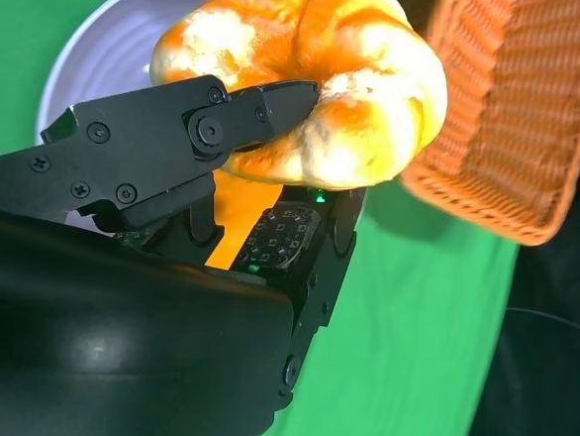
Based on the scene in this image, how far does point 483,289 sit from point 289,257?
34.0cm

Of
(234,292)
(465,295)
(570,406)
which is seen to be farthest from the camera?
(570,406)

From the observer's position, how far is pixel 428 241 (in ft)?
1.14

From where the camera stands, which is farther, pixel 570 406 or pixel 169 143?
pixel 570 406

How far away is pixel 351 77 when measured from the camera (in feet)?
0.47

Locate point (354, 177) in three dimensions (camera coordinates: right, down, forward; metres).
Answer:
(0.021, -0.013, 0.123)

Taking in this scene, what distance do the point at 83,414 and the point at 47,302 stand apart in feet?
0.07

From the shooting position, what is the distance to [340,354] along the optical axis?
1.034 feet

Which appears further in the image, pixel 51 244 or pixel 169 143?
pixel 169 143

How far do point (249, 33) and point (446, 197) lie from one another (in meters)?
0.15

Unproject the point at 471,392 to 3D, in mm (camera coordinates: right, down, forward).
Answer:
(199, 191, 417)

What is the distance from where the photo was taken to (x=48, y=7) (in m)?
0.18

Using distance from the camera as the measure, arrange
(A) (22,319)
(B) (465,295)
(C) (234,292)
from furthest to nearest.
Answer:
1. (B) (465,295)
2. (C) (234,292)
3. (A) (22,319)

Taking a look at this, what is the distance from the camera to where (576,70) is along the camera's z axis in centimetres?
30.7

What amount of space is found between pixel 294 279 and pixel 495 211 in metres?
0.19

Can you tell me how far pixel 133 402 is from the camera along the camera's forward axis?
0.07 metres

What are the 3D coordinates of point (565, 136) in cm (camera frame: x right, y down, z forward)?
(22.4, -6.6, 30.3)

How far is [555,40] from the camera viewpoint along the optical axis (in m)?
0.32

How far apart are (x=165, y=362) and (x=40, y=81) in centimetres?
17.6

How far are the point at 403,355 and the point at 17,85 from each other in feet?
1.14

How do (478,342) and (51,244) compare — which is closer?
(51,244)

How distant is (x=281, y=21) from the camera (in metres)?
0.16

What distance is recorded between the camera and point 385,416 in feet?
1.16
